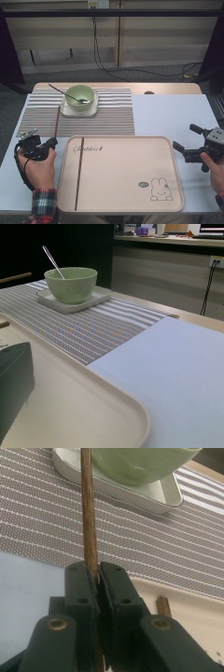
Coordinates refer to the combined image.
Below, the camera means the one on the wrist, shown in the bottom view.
| line length the spot at (193, 646) to the spot at (198, 518) (cm) | 29 |
| 3D distance between the spot at (185, 585) and the spot at (44, 524) (cm) | 13 |
| the spot at (143, 616) range from camera (cm) | 8 |
| the spot at (185, 585) camera distance (cm) | 24 |
| the spot at (127, 578) → the spot at (143, 616) length (cm) | 2 |
| the spot at (198, 518) observed depth (cm) | 33 |
| the spot at (44, 524) depth value (cm) | 20 |
